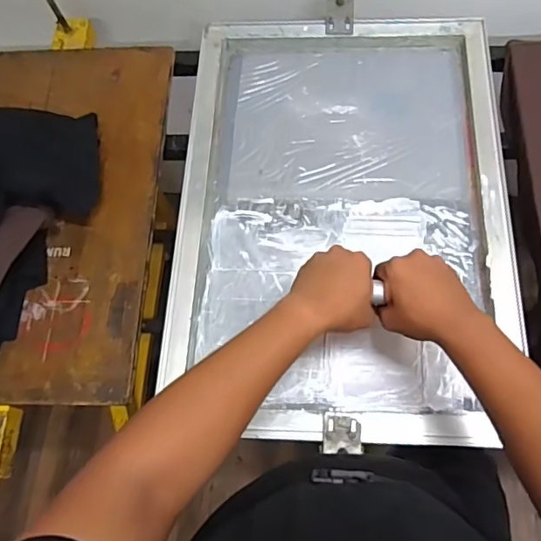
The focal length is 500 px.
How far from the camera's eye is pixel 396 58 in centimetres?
81.9

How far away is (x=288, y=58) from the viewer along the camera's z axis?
845 mm

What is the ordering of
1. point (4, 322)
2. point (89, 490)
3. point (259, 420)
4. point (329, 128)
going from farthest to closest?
point (329, 128), point (4, 322), point (259, 420), point (89, 490)

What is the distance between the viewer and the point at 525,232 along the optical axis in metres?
0.785

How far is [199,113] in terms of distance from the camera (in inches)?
30.84

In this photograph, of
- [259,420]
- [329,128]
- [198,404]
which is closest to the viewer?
[198,404]

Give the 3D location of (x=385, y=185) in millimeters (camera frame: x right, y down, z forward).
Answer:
(172, -126, 738)

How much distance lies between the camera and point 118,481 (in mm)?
363

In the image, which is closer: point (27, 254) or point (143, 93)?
point (27, 254)

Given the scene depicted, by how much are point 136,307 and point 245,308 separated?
0.156 meters

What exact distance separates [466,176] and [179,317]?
466mm

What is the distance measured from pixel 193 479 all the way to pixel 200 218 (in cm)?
40.6

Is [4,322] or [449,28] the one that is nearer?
[4,322]

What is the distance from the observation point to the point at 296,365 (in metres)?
0.661

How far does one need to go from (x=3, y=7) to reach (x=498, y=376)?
4.892ft

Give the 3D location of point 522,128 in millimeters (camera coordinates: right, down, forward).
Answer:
(399, -224, 774)

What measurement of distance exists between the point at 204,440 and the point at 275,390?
0.253 meters

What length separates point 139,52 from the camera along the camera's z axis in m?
0.882

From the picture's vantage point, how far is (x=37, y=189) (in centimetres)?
69.3

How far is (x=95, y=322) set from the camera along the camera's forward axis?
71.5cm

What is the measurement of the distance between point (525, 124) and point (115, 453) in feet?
2.403

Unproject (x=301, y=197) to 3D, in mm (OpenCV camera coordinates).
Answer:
(46, -109, 750)

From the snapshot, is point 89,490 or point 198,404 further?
point 198,404
